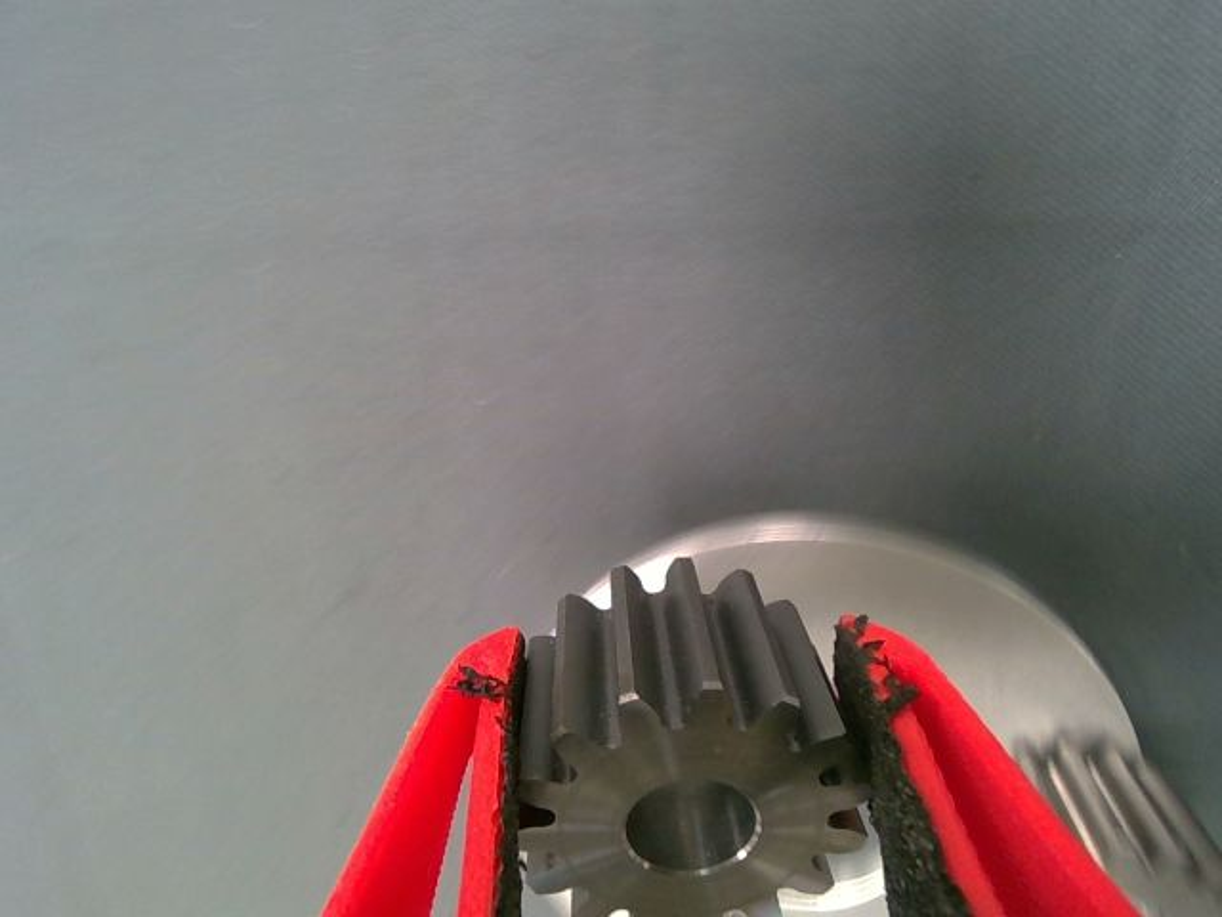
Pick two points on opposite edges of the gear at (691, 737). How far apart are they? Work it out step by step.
Real size ≈ 3.6 cm
Opposite edges: (522, 737), (850, 737)
Size in pixels = 850 - 522 = 328 px
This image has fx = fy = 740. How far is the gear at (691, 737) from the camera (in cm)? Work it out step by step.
Distance = focal length × real size / size in pixels = 740 × 3.6 / 328 = 8.1 cm
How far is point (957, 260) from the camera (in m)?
0.13
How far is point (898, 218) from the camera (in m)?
0.13
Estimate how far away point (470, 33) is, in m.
0.13
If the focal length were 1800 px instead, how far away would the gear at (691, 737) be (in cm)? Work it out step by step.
Distance = focal length × real size / size in pixels = 1800 × 3.6 / 328 = 19.8 cm
